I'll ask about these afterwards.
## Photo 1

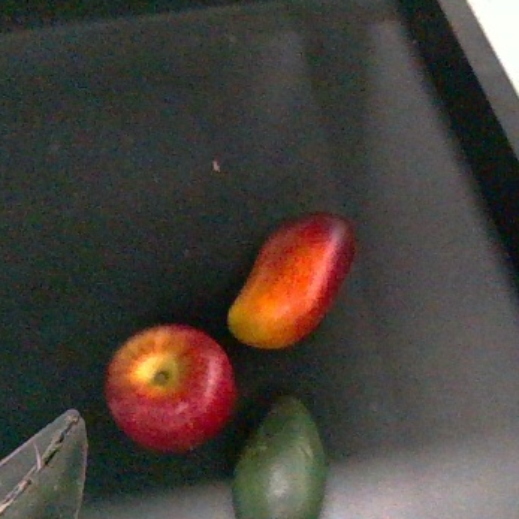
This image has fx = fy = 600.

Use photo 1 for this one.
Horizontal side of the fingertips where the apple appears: left
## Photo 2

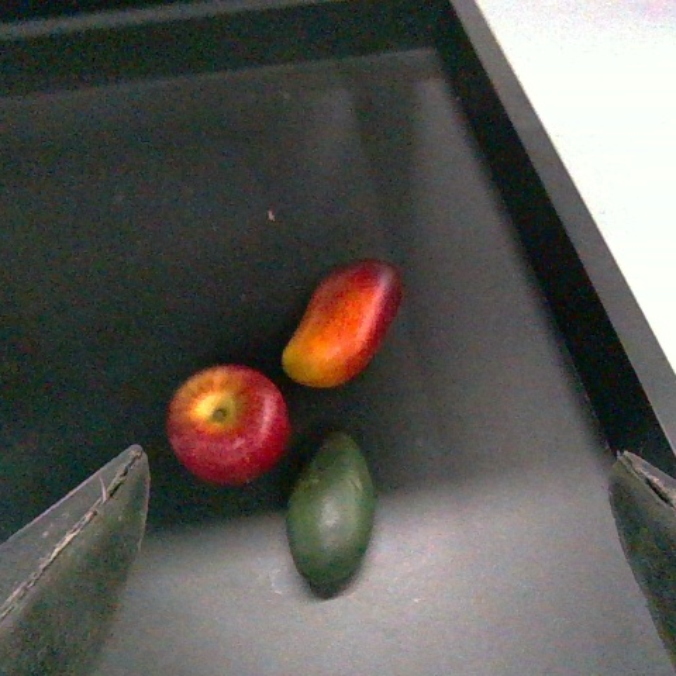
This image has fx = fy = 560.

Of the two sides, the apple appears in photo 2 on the left.
